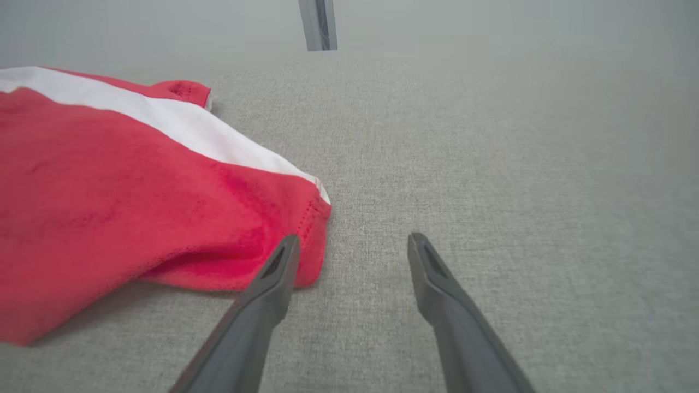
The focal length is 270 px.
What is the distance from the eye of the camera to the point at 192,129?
15.0cm

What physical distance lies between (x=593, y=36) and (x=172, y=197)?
843mm

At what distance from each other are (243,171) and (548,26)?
747 millimetres

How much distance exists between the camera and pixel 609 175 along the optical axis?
14.6cm

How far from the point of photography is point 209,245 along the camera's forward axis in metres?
0.114

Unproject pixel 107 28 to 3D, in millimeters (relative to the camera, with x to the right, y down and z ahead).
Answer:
(-560, -440, 586)

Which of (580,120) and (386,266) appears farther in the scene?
(580,120)

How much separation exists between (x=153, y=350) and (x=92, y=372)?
24 mm

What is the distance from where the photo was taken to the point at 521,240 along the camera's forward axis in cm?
12.4

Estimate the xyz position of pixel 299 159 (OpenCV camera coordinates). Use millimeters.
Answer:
(-32, -38, 171)

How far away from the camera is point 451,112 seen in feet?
0.648

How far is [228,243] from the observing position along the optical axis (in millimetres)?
117

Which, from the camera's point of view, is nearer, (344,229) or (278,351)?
(278,351)

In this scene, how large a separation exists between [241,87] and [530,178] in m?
0.252

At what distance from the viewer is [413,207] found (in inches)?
5.52

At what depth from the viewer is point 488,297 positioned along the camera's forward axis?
0.108m

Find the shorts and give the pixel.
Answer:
[108, 207]

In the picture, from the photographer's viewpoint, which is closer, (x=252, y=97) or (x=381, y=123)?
(x=381, y=123)
